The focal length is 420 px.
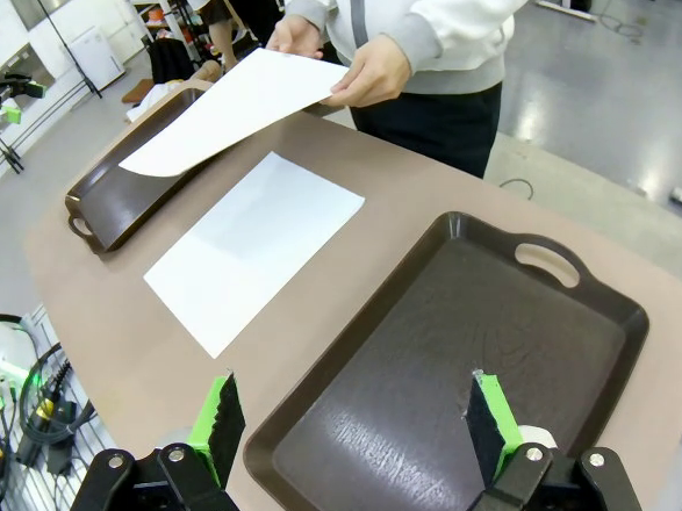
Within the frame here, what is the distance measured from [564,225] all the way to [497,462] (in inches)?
18.65

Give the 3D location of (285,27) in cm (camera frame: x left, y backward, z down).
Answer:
(9.2, -60.5, -36.8)

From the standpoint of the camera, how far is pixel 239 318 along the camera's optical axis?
52.5cm

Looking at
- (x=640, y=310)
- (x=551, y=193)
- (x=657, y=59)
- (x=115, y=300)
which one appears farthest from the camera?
(x=657, y=59)

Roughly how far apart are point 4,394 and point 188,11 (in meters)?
2.678

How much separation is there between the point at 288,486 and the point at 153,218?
0.501m

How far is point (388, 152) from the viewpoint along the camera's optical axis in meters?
0.632

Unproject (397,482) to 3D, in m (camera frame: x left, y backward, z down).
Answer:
(-0.054, -0.366, 0.222)

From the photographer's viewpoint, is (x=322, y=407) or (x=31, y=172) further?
(x=31, y=172)

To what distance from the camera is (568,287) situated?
43.3cm

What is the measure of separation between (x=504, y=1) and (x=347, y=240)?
1.327 ft

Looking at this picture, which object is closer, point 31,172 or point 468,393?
point 468,393

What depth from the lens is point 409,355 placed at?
43.9 centimetres

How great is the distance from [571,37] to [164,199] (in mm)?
2806

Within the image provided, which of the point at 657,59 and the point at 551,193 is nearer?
the point at 551,193

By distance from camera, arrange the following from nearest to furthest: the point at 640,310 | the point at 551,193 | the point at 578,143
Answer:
the point at 640,310 < the point at 551,193 < the point at 578,143

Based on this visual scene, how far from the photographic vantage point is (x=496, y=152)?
1.820 metres

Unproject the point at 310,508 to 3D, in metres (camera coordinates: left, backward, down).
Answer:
(0.032, -0.366, 0.252)

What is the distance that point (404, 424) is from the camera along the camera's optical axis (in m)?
0.399

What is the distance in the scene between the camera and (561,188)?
1618 mm

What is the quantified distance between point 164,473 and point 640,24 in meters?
3.642

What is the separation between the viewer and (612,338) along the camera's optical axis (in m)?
0.386

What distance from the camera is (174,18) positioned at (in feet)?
8.039
